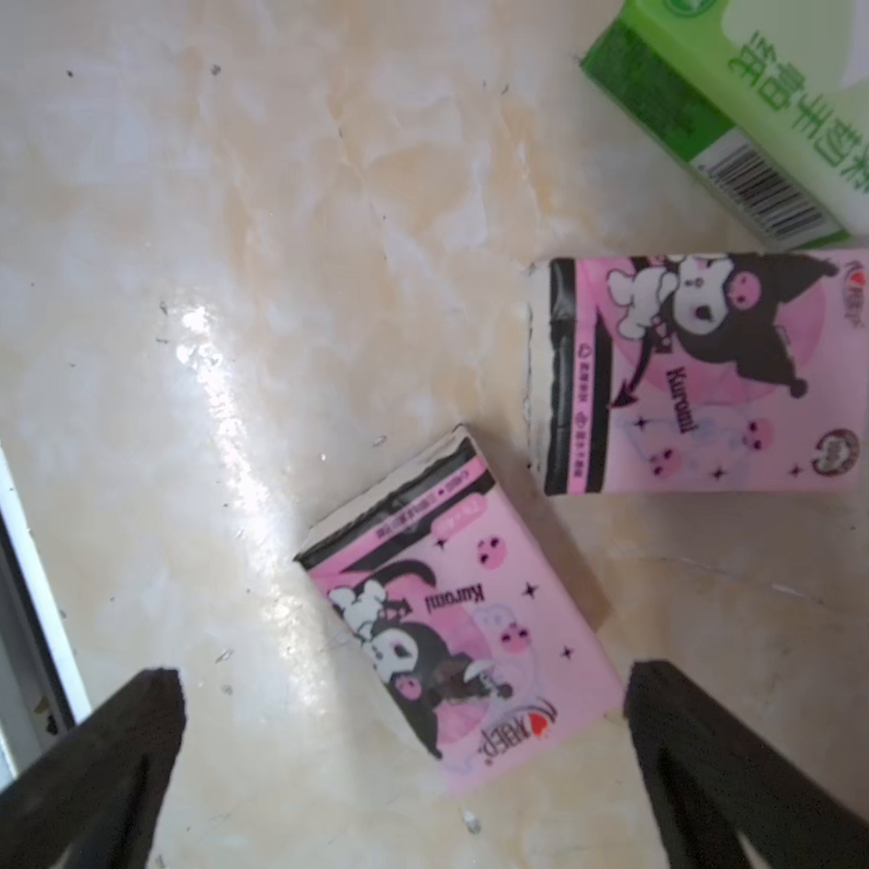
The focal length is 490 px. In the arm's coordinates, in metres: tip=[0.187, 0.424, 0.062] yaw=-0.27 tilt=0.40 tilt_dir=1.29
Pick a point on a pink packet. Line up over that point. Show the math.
Pink packet: pixel (426, 563)
Going straight down, the gripper lands at: (396, 638)
Error right in the picture ~ 0.007 m
Error up in the picture ~ 0.019 m
Picture right, in the arm's axes = (cos(yaw), sin(yaw)) = (cos(-0.27), sin(-0.27)) = (0.964, -0.267)
Picture up, in the arm's axes = (-sin(yaw), cos(yaw)) = (0.267, 0.964)
Move = error right * picture right + error up * picture up = 0.007 * (0.964, -0.267) + 0.019 * (0.267, 0.964) = (0.012, 0.016) m
Target = tip + move = (0.187, 0.424) + (0.012, 0.016) = (0.199, 0.440) m
Distance to move = sqrt(0.012**2 + 0.016**2) = 0.02000 m
Already lined up (within 0.02 m)? 0.02000 >= 0.02, so no
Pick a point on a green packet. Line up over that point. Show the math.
Green packet: pixel (812, 103)
Going straight down, the gripper lands at: (396, 638)
Error right in the picture ~ 0.089 m
Error up in the picture ~ 0.117 m
Picture right, in the arm's axes = (cos(yaw), sin(yaw)) = (cos(-0.27), sin(-0.27)) = (0.964, -0.267)
Picture up, in the arm's axes = (-sin(yaw), cos(yaw)) = (0.267, 0.964)
Move = error right * picture right + error up * picture up = 0.089 * (0.964, -0.267) + 0.117 * (0.267, 0.964) = (0.117, 0.089) m
Target = tip + move = (0.187, 0.424) + (0.117, 0.089) = (0.304, 0.513) m
Distance to move = sqrt(0.117**2 + 0.089**2) = 0.147 m
Already lined up (within 0.02 m)? 0.147 >= 0.02, so no
